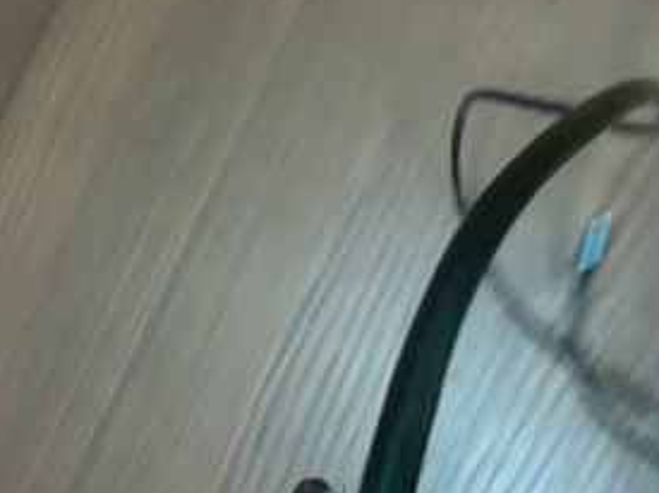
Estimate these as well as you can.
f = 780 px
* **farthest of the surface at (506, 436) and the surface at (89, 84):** surface at (89, 84)
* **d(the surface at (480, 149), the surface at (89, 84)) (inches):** 10.4
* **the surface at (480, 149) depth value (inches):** 16.9
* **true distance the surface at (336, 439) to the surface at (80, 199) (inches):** 8.9
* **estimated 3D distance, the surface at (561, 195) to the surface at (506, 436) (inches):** 5.2
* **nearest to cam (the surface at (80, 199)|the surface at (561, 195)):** surface at (561, 195)
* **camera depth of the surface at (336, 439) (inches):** 17.1
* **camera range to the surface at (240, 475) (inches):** 17.7
